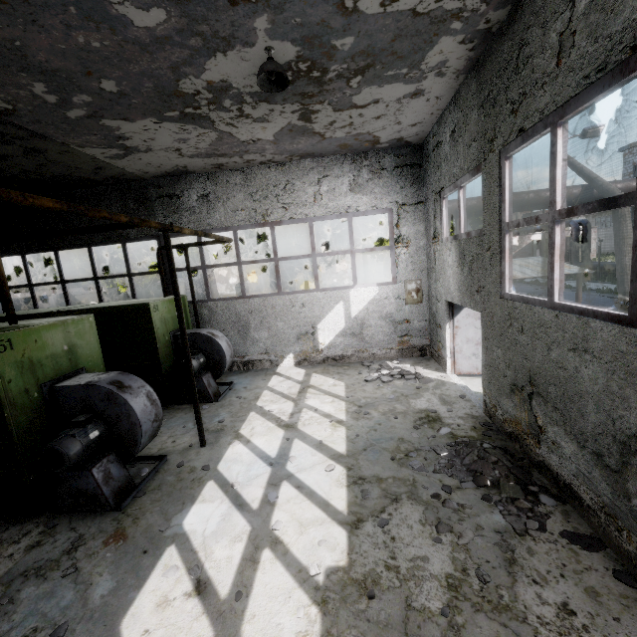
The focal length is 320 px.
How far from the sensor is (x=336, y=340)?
11250mm

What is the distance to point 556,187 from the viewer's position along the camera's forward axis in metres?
4.07

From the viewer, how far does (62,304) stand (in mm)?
17203

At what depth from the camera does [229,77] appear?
559 cm

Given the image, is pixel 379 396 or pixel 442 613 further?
pixel 379 396

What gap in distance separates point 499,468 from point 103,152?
437 inches

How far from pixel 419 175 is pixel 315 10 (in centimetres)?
665

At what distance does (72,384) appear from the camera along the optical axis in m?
5.41

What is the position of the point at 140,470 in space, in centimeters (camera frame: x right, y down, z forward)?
(-337, 288, 604)

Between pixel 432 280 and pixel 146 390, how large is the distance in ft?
27.3

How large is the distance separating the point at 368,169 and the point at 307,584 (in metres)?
10.3

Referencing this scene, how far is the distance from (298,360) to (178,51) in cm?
879

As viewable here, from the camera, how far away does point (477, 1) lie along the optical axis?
4453 millimetres

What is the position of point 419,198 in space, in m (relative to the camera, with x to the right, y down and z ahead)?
(3.24, -3.85, 10.23)

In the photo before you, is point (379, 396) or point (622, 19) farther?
point (379, 396)

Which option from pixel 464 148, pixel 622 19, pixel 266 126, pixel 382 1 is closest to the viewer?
pixel 622 19

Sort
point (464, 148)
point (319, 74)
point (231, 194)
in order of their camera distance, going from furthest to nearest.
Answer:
point (231, 194)
point (464, 148)
point (319, 74)

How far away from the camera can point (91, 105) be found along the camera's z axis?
6012 millimetres

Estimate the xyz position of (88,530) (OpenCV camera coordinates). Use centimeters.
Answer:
(-341, 314, 471)

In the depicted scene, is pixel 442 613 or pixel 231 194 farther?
pixel 231 194

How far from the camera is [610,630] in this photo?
2.89 meters

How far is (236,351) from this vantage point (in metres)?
11.6

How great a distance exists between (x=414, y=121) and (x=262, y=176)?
489cm
